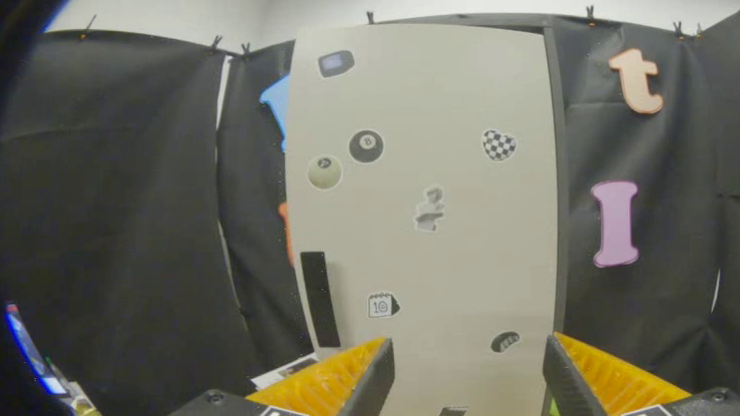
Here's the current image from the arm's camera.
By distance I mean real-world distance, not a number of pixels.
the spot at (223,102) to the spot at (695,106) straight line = 1.64 m.
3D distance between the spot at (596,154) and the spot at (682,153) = 0.32 m.
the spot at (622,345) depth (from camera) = 0.67 m.
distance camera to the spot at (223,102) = 1.05 m.
